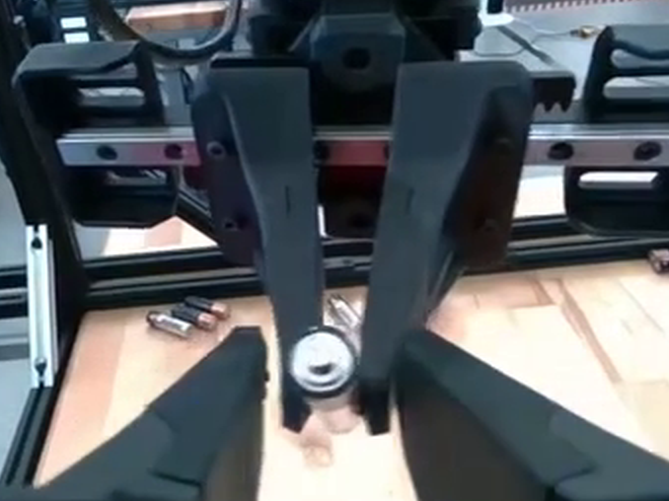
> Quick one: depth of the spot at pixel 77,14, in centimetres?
about 187.1cm
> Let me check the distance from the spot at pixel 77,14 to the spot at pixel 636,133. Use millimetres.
about 2025mm
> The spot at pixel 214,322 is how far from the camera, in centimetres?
about 63.4cm
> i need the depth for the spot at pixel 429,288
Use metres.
about 0.130m
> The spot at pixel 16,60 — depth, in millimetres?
about 513mm
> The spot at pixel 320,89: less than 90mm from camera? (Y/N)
N
